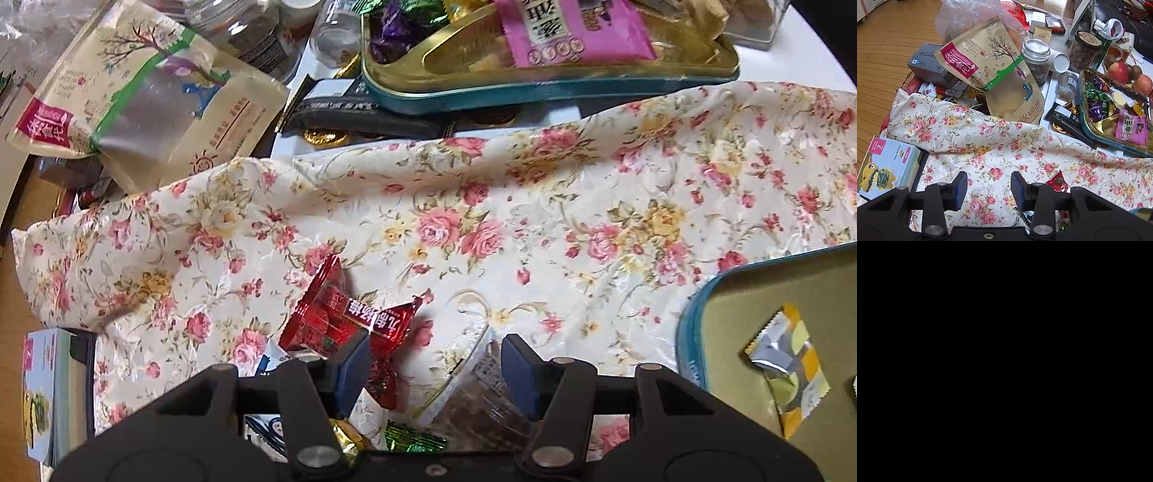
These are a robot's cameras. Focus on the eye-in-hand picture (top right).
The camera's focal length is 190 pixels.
Prompt: Depth of the plastic bag seen at column 968, row 8 from the viewer (centimeters)?
Response: 30.8 centimetres

Prompt: Check whether the distance from the camera to pixel column 1068, row 153 exceeds 19 centimetres.
Response: yes

Prompt: Give the depth of the cartoon box seen at column 886, row 169 relative to the camera. I need it in centimeters.
Response: 29.7 centimetres

Prompt: Using depth, how far is pixel column 889, row 38 from pixel column 944, row 177 (centimeters)?
Response: 132.9 centimetres

Prompt: Camera distance of pixel column 889, row 38 (centimeters)?
Response: 112.7 centimetres

Prompt: If you measured straight from the large paper snack bag seen at column 987, row 70 to the cloth seen at column 987, row 144 with a ruler, what would you get (centimeters)?
Response: 14.3 centimetres

Prompt: What's the z-distance of the cloth seen at column 987, row 144 from the camera (centimeters)?
Response: 35.7 centimetres

